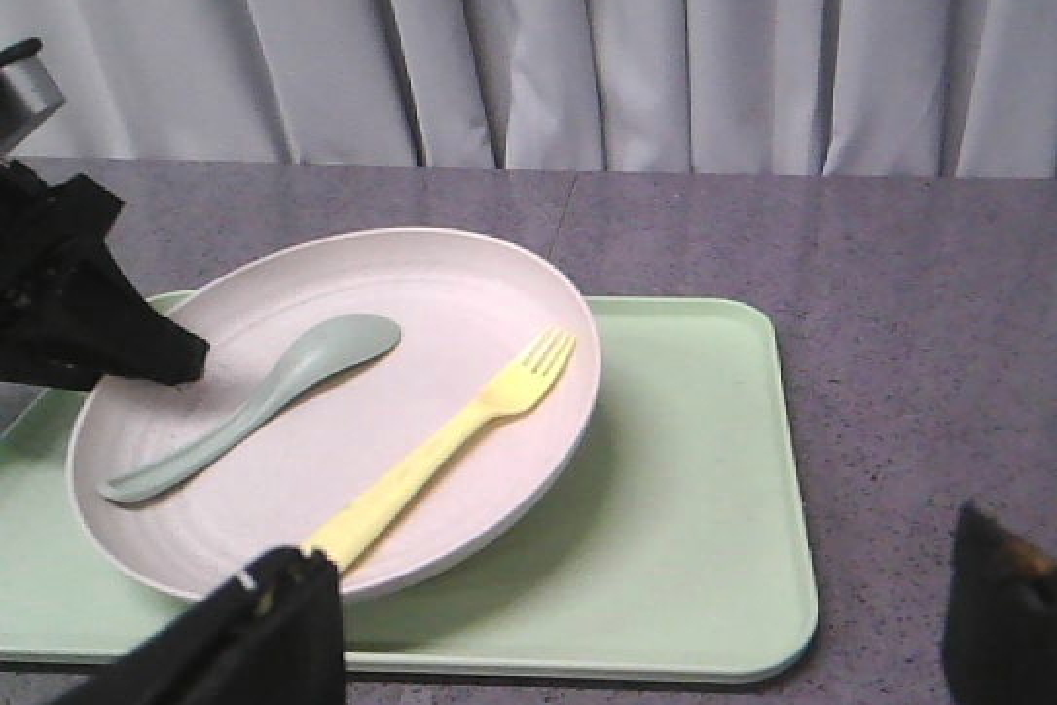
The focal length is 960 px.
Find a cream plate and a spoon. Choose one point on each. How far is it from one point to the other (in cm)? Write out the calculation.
Cream plate: pixel (470, 295), depth ≈ 53.3 cm
Spoon: pixel (339, 343), depth ≈ 51.9 cm
Offset in the image plane ≈ 7.3 cm
Depth offset = 53.3 - 51.9 = 1.4 cm
Distance = √(offset in the image plane² + depth offset²) = √(7.3² + 1.4²) = 7.4 cm
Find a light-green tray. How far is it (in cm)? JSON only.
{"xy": [658, 563], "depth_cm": 40.0}
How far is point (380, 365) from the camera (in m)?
0.52
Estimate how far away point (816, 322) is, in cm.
57.2
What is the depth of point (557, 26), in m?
0.72
